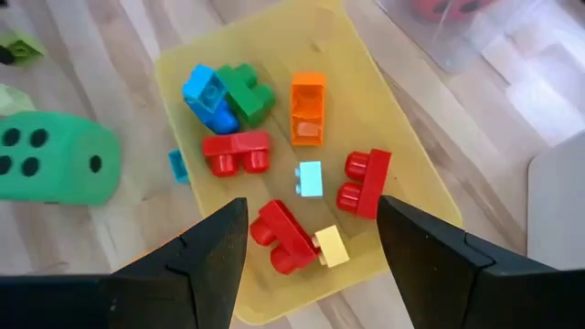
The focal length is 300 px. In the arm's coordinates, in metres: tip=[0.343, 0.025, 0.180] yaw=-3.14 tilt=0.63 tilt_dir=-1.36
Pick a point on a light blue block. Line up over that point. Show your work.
Light blue block: at (309, 186)
Where the gripper would land: (330, 231)
Gap right in the picture ≈ -0.018 m
Gap up in the picture ≈ 0.039 m
Picture right, in the arm's axes = (cos(yaw), sin(yaw)) = (cos(-3.14), sin(-3.14)) = (-1.000, -0.002)
Picture up, in the arm's axes = (-sin(yaw), cos(yaw)) = (0.002, -1.000)
Move = gap right × picture right + gap up × picture up = -0.018 × (-1.000, -0.002) + 0.039 × (0.002, -1.000) = (0.018, -0.039) m
Goal = tip + move = (0.343, 0.025) + (0.018, -0.039) = (0.361, -0.014) m
Distance to move = √(0.018² + (-0.039)²) = 0.043 m
Lined up already (within 0.02 m)? 0.043 ≥ 0.02, so no
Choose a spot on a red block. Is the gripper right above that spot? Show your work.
Red block: at (366, 165)
Where the gripper would land: (330, 231)
Gap right in the picture ≈ 0.035 m
Gap up in the picture ≈ 0.059 m
Picture right, in the arm's axes = (cos(yaw), sin(yaw)) = (cos(-3.14), sin(-3.14)) = (-1.000, -0.002)
Picture up, in the arm's axes = (-sin(yaw), cos(yaw)) = (0.002, -1.000)
Move = gap right × picture right + gap up × picture up = 0.035 × (-1.000, -0.002) + 0.059 × (0.002, -1.000) = (-0.035, -0.059) m
Goal = tip + move = (0.343, 0.025) + (-0.035, -0.059) = (0.308, -0.034) m
Distance to move = √((-0.035)² + (-0.059)²) = 0.069 m
Lined up (within 0.02 m)? 0.069 ≥ 0.02, so no
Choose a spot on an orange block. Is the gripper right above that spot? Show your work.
Orange block: at (307, 88)
Where the gripper would land: (330, 231)
Gap right in the picture ≈ -0.016 m
Gap up in the picture ≈ 0.125 m
Picture right, in the arm's axes = (cos(yaw), sin(yaw)) = (cos(-3.14), sin(-3.14)) = (-1.000, -0.002)
Picture up, in the arm's axes = (-sin(yaw), cos(yaw)) = (0.002, -1.000)
Move = gap right × picture right + gap up × picture up = -0.016 × (-1.000, -0.002) + 0.125 × (0.002, -1.000) = (0.016, -0.125) m
Goal = tip + move = (0.343, 0.025) + (0.016, -0.125) = (0.359, -0.100) m
Distance to move = √(0.016² + (-0.125)²) = 0.126 m
Lined up (within 0.02 m)? 0.126 ≥ 0.02, so no
